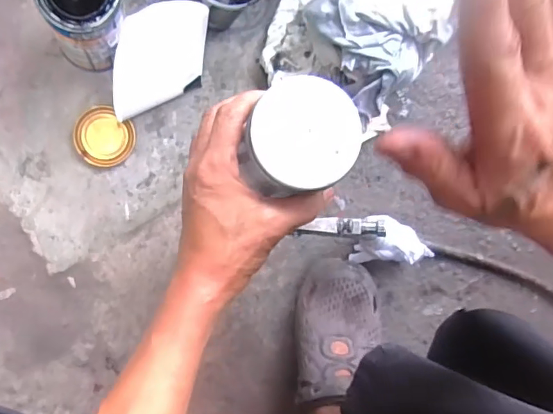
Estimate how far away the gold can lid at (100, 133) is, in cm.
52.6
